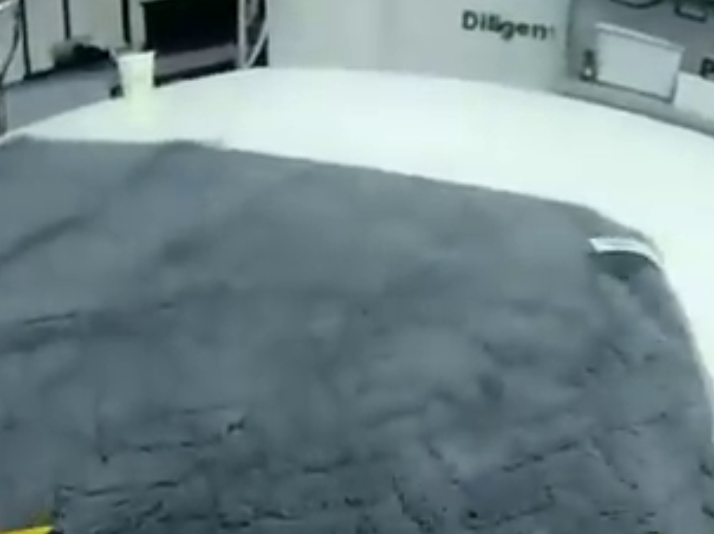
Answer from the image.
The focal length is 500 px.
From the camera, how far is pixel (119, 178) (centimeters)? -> The depth is 37.2 centimeters.
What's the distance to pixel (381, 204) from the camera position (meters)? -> 0.318 meters or so.
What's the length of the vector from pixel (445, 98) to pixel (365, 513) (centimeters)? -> It's about 75.4 centimeters.
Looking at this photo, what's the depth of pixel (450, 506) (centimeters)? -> 12.3 centimeters.
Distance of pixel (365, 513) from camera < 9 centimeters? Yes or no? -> No
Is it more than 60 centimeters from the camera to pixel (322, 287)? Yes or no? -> No
